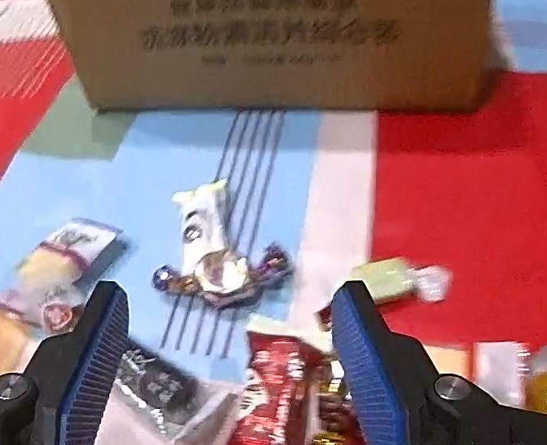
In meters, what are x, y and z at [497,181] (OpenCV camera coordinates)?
(0.111, -0.018, 0.227)

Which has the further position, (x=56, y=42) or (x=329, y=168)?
(x=56, y=42)

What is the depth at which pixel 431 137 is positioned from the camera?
25.0 cm

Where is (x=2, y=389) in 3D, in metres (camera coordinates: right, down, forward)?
(-0.044, 0.029, 0.071)

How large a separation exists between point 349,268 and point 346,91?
9.9 cm

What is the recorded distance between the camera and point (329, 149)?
252 mm

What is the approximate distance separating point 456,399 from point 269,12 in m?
0.193

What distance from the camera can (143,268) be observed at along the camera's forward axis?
220mm

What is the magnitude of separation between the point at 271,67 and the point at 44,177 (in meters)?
0.144

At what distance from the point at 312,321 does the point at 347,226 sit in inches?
1.93

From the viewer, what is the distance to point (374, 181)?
236mm

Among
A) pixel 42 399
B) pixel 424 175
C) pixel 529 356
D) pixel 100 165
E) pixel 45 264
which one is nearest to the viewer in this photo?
pixel 42 399

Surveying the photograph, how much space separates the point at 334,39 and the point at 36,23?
1.029ft

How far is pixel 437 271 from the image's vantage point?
0.199 metres

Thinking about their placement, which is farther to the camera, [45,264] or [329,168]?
[329,168]

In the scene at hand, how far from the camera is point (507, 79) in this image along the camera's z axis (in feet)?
0.892

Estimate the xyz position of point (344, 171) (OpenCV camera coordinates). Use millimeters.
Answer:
(35, -25, 242)

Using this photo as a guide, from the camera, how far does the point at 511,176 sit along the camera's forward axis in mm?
228

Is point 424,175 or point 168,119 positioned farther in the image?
point 168,119

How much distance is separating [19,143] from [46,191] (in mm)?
57

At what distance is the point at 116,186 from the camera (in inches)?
9.95

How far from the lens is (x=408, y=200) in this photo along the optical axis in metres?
0.228

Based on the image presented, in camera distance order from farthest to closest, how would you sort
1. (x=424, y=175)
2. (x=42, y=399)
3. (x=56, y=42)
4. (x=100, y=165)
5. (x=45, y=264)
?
(x=56, y=42)
(x=100, y=165)
(x=424, y=175)
(x=45, y=264)
(x=42, y=399)
